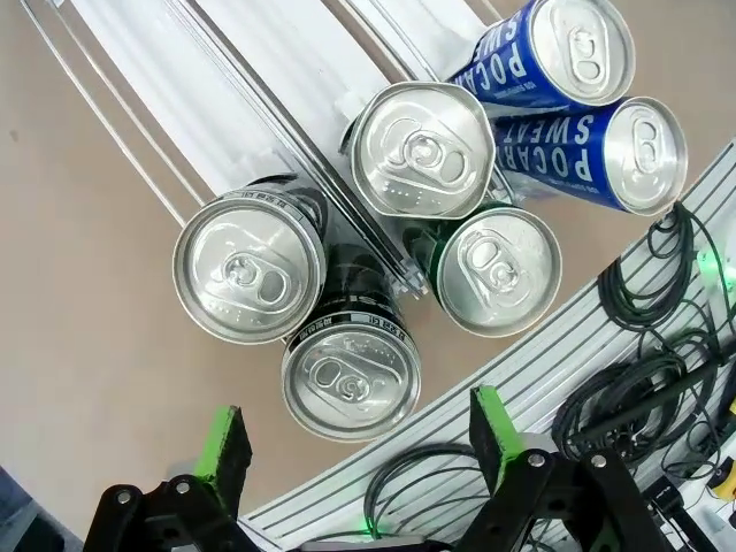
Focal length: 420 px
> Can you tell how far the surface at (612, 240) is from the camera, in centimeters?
30.1 cm.
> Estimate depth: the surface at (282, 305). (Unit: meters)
0.142 m.
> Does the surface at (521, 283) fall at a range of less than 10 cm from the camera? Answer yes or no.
No.
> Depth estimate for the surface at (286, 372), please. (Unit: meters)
0.154 m.
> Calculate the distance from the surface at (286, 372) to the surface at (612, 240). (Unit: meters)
0.283 m.
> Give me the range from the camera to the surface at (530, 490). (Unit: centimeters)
8.5 cm.
